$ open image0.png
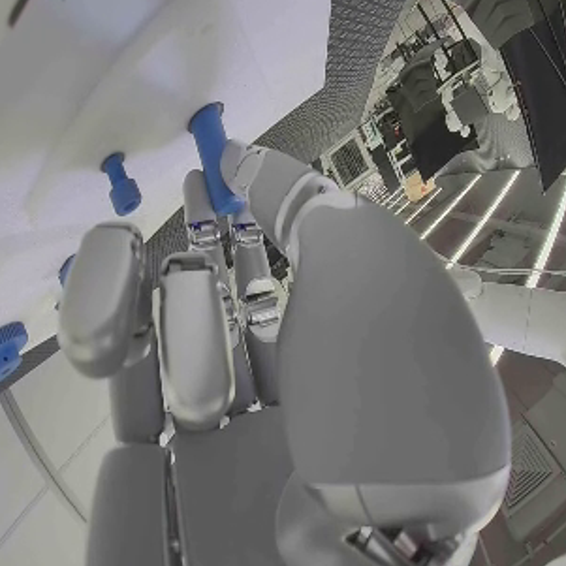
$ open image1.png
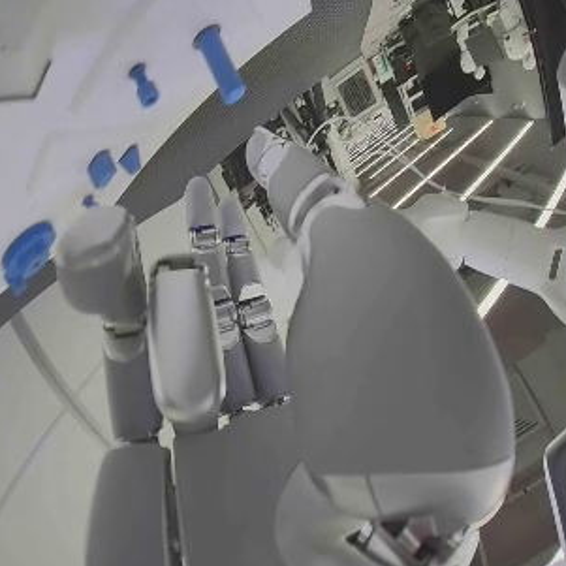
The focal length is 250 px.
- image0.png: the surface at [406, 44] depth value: 1.447 metres.
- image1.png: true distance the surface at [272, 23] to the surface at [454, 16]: 2.178 metres.
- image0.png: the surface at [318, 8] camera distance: 0.088 metres.
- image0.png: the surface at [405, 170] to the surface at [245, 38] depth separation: 2.701 metres.
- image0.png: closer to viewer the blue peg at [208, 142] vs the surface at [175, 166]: The blue peg at [208, 142].
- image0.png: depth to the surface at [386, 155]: 2.780 metres.
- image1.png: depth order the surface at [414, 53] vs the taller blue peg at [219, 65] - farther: The surface at [414, 53].
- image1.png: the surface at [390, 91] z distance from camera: 2.489 metres.
